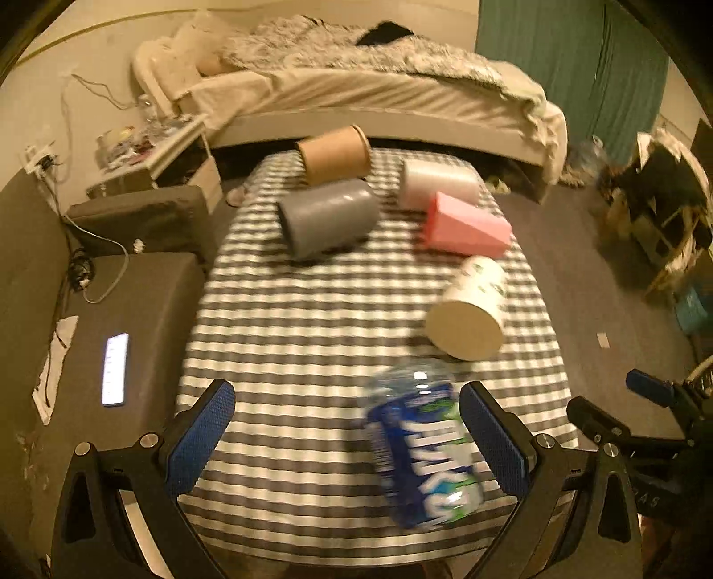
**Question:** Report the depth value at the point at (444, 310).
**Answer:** about 21.1 cm

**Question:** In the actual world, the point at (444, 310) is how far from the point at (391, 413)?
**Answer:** about 9.7 cm

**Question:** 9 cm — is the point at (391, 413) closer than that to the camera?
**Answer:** no

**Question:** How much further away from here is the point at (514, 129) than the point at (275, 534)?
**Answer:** about 77.7 cm

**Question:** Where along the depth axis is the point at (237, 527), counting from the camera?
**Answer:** about 15.6 cm

